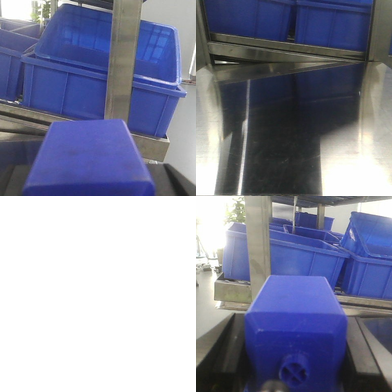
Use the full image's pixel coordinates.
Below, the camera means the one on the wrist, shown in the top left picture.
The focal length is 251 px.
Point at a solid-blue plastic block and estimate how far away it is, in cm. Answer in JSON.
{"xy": [89, 151], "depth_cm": 9.0}
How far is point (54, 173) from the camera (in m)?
0.08
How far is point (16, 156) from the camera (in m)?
0.58
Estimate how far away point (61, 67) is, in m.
0.69
